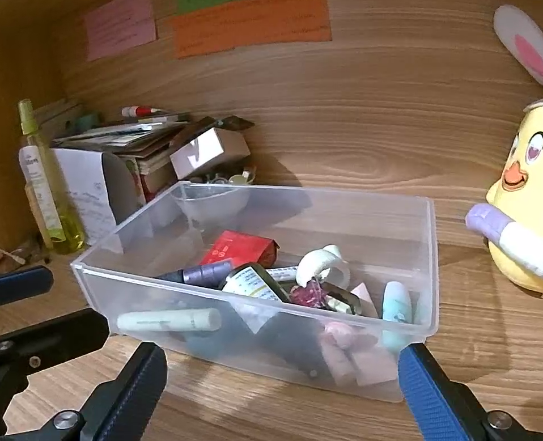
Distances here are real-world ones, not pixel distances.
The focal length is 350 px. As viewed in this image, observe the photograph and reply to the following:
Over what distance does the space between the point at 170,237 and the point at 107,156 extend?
120 millimetres

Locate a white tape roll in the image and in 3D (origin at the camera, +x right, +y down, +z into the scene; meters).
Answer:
(323, 267), at (0.039, 0.035, 0.260)

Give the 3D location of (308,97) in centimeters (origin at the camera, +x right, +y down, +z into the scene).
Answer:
(4.3, -14.7, 39.7)

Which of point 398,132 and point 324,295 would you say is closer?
point 324,295

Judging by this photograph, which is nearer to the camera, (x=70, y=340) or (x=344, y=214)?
(x=70, y=340)

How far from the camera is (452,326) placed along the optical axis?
0.795 ft

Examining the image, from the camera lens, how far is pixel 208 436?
0.19 meters

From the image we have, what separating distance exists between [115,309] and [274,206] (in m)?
0.17

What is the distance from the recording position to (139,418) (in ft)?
0.27

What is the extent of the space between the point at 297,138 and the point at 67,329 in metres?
0.36

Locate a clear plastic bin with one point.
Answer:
(431, 267)

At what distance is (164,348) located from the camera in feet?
0.86

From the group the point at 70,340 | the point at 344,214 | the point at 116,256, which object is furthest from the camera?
the point at 344,214

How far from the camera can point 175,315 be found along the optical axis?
226 mm

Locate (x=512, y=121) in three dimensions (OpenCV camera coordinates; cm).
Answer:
(26.1, -11.7, 30.8)

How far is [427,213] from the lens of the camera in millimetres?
284

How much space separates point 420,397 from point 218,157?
34.9 cm

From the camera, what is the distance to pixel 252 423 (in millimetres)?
193

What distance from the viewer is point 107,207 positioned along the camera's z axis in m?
0.38

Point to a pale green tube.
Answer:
[168, 319]
